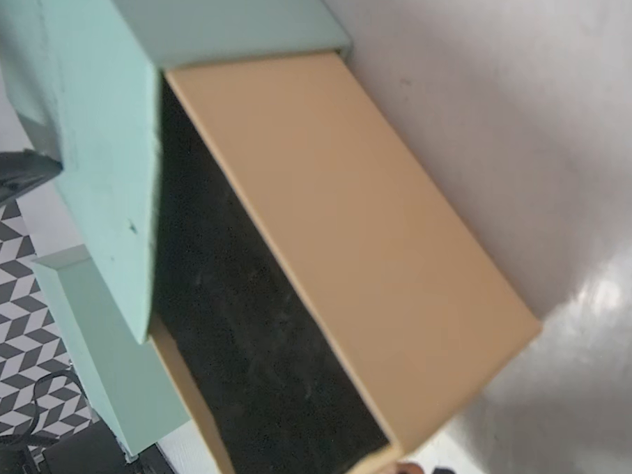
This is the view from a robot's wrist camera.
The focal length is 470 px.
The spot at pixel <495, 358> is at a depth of 65 millimeters.
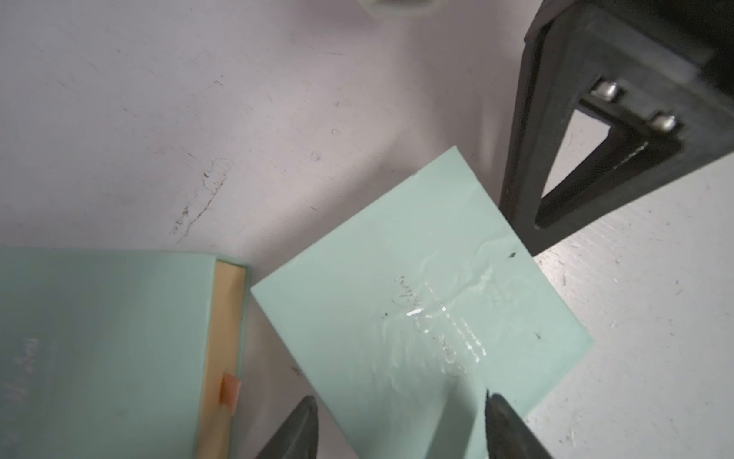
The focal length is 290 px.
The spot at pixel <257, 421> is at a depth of 123 millimeters.
